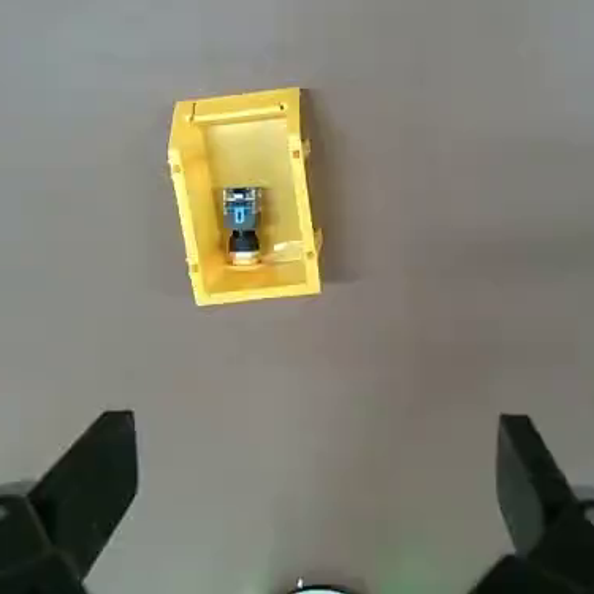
Lateral shift needed to align the end effector with the orange-capped bottle @ <239, 225>? Answer in mm. Roughly is fine. Answer: 102 to the left
What's the remaining forward stroke to the orange-capped bottle @ <239, 225>? Answer in mm. Roughly is fine. Answer: 409
